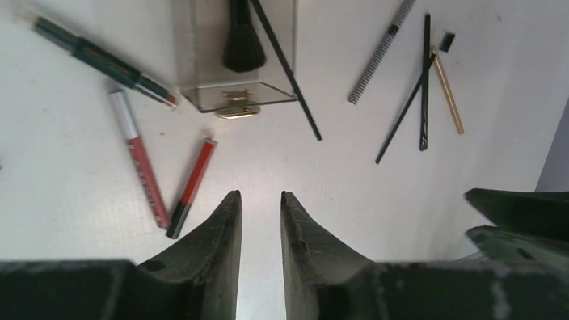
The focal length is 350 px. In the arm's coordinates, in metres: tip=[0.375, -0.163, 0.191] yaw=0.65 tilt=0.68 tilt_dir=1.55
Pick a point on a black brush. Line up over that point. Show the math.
Black brush: at (244, 53)
Going straight down, the gripper lands at: (168, 111)
Offset right in the image ≈ 0.066 m
Offset up in the image ≈ 0.047 m
Image right, in the arm's axes = (cos(yaw), sin(yaw)) = (cos(0.65), sin(0.65)) = (0.796, 0.605)
Image up, in the arm's axes = (-sin(yaw), cos(yaw)) = (-0.605, 0.796)
Move = offset right · image right + offset up · image up = 0.066 · (0.796, 0.605) + 0.047 · (-0.605, 0.796) = (0.024, 0.077) m
Target = tip + move = (0.375, -0.163) + (0.024, 0.077) = (0.399, -0.086) m
Length of the move = √(0.024² + 0.077²) = 0.081 m
Lined up to begin with (within 0.02 m)? 0.081 ≥ 0.02, so no
